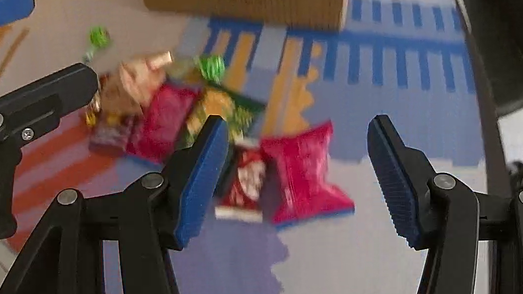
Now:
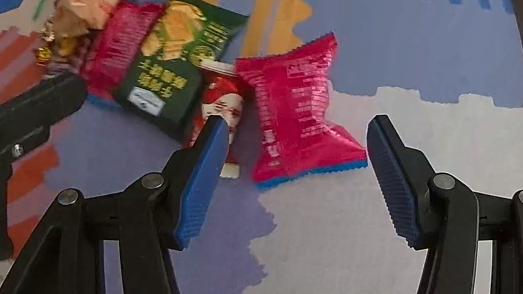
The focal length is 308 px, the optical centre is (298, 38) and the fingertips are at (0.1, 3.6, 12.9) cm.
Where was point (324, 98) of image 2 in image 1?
[324, 166]
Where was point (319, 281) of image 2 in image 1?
[321, 293]
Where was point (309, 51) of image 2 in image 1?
[313, 132]
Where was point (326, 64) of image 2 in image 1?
[325, 142]
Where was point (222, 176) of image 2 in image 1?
[250, 220]
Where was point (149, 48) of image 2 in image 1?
[192, 126]
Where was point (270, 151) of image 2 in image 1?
[286, 203]
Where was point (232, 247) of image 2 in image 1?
[257, 270]
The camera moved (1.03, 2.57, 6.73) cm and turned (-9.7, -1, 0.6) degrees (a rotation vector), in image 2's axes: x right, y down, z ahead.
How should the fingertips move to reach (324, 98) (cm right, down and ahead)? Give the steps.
Same point in image 1: (324, 166)
Lens distortion: too large to triangulate
Estimated depth: about 14.4 cm
Right of the camera = (x - centre x) * depth / focal length = (324 - 298) * 14.4 / 308 = 1.2 cm
Down from the camera = (y - centre y) * depth / focal length = (98 - 38) * 14.4 / 308 = 2.8 cm
Offset = (right, down, depth) - fingertips = (1.2, 2.8, 14.4) - (0.1, 3.6, 12.9) = (1.1, -0.8, 1.5) cm
Is that point where the fingertips would close? no
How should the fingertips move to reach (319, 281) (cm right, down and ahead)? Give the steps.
Same point in image 1: (321, 293)
Lens distortion: too large to triangulate
Estimated depth: about 11.9 cm
Right of the camera: about 1.1 cm
Down from the camera: about 12.2 cm
Offset = (right, down, depth) - fingertips = (1.1, 12.2, 11.9) - (0.1, 3.6, 12.9) = (1.0, 8.6, -1.0) cm
Is that point where the fingertips would close? no
